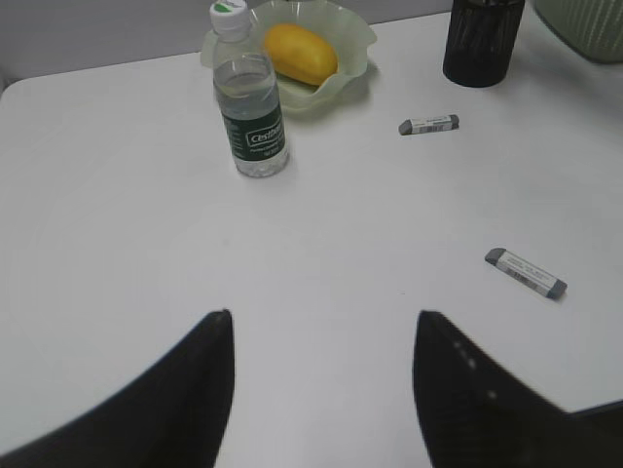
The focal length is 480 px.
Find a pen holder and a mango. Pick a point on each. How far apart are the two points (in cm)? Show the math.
Pen holder: pixel (483, 24), depth ~ 53.5 cm
Mango: pixel (304, 58), depth ~ 57.7 cm
Offset across the image ~ 20.0 cm
Depth offset = 57.7 - 53.5 = 4.2 cm
Straight-line distance = sqrt(offset across the image**2 + depth offset**2) = sqrt(20.0**2 + 4.2**2) = 20.4 cm
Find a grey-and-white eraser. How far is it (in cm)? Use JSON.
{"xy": [504, 260], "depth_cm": 41.0}
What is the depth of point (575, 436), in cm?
6.8
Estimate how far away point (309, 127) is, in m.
0.559
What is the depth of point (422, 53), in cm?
64.9
